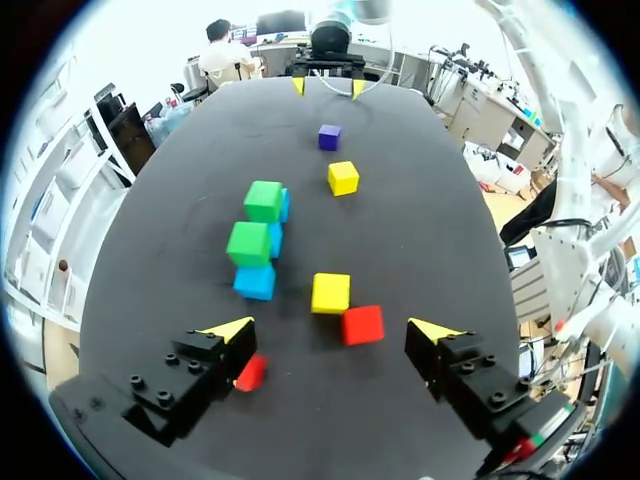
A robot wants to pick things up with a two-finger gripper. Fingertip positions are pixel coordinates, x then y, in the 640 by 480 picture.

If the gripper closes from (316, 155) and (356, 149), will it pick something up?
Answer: No

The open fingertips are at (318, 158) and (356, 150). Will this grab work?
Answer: No

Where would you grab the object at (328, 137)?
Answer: [[313, 139], [345, 144]]

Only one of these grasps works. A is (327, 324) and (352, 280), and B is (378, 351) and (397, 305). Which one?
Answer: A

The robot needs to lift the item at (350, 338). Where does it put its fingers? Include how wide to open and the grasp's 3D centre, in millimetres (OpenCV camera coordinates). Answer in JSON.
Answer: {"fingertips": [[309, 279], [385, 328]], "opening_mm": 89, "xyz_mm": [17, 58, 198]}

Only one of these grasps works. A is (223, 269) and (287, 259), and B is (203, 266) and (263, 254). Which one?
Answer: A

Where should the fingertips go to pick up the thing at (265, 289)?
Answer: [[228, 262], [281, 267]]

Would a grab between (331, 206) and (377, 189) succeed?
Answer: No

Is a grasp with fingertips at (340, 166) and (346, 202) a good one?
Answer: Yes

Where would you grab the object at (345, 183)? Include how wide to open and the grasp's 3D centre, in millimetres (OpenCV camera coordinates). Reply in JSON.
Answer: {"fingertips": [[314, 189], [366, 176]], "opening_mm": 78, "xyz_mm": [15, -83, 273]}

